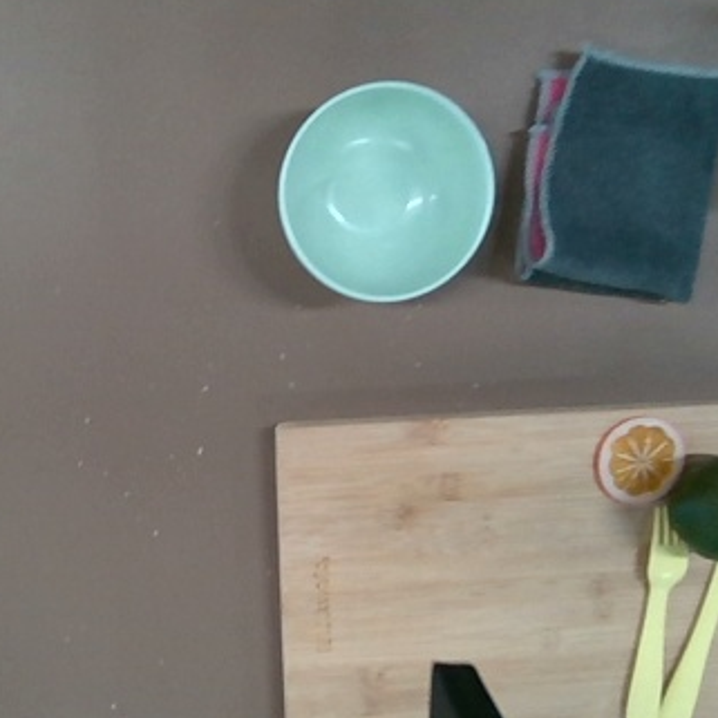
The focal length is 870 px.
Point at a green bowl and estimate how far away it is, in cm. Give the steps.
Location: (385, 175)
Edges: (386, 81), (386, 300)
Span in pixels = 300 - 81 = 219 px
True span: about 12.0 cm
Distance from the camera = focal length * true span / span in pixels = 870 * 12.0 / 219 = 47.7 cm
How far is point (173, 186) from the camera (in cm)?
52.7
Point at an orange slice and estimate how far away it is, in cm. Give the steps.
Location: (640, 452)
Edges: (596, 460), (683, 460)
Span in pixels = 683 - 596 = 87 px
True span: about 5.7 cm
Distance from the camera = focal length * true span / span in pixels = 870 * 5.7 / 87 = 57.0 cm
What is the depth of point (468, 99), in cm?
52.3
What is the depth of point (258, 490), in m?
0.564
